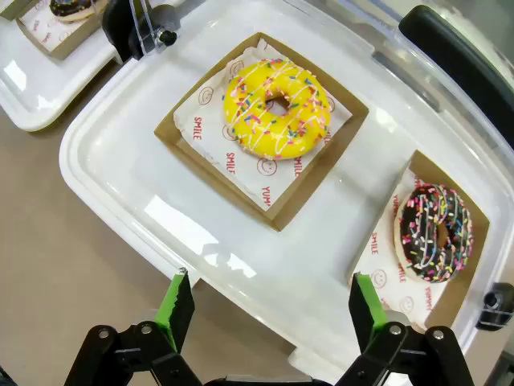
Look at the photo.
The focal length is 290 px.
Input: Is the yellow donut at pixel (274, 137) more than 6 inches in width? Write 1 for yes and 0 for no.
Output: 0
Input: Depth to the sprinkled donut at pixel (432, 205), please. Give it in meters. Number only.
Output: 0.229
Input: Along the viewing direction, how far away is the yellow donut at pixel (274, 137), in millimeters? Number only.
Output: 227
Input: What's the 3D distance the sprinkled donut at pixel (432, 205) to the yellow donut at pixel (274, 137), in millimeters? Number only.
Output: 154
